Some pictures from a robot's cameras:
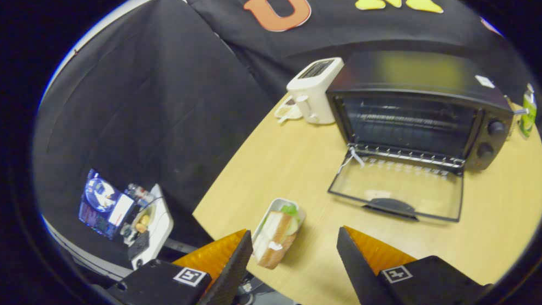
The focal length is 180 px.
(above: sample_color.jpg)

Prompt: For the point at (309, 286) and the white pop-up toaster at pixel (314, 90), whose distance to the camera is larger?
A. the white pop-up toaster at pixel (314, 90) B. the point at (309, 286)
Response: A

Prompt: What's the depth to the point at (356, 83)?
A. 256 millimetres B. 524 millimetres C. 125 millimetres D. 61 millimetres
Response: A

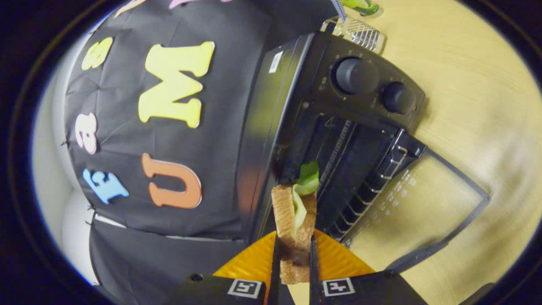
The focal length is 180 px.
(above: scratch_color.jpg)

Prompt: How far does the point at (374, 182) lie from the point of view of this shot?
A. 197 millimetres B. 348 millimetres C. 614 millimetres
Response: A

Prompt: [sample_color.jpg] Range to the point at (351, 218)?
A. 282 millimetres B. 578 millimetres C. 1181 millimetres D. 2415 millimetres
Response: A

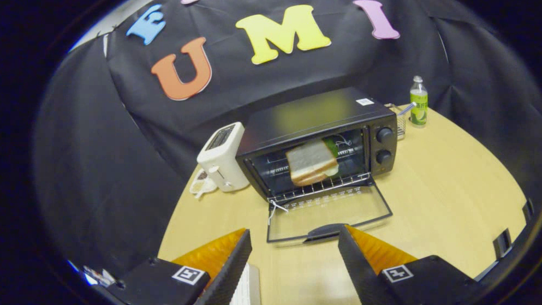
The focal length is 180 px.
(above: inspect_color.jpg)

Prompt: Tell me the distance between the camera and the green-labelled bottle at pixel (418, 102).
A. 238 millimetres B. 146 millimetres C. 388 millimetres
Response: C

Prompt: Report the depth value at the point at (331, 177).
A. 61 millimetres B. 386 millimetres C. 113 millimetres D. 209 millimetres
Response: B

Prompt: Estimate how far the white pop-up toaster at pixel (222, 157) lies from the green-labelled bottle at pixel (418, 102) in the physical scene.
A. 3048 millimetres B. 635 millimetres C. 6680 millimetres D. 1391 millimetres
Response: B

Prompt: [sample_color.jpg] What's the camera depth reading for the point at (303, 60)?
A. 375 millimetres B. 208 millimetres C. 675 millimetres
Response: C

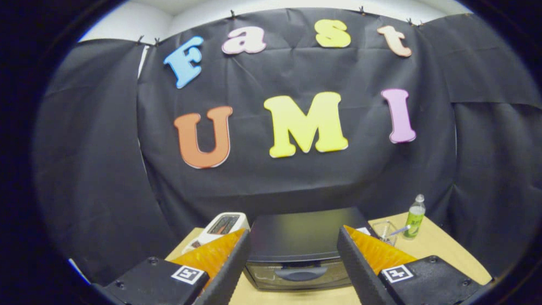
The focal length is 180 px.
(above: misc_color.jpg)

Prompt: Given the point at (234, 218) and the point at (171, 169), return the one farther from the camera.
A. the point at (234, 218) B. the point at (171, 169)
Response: B

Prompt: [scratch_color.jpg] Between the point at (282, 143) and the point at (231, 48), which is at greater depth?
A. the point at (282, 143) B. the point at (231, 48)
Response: B

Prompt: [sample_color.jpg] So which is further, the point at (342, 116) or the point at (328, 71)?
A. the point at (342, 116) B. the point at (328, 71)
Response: B

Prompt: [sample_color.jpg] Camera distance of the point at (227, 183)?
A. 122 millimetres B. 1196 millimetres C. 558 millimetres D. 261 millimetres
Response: C

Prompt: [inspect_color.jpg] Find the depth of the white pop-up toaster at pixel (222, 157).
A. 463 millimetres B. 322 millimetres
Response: A

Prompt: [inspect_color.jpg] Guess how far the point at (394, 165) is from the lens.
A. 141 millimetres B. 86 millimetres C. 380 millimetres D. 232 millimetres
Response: C

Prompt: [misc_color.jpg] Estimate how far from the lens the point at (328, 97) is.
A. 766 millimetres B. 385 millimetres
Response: A

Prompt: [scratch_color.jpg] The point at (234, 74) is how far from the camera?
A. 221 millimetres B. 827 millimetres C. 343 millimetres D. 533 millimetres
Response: D

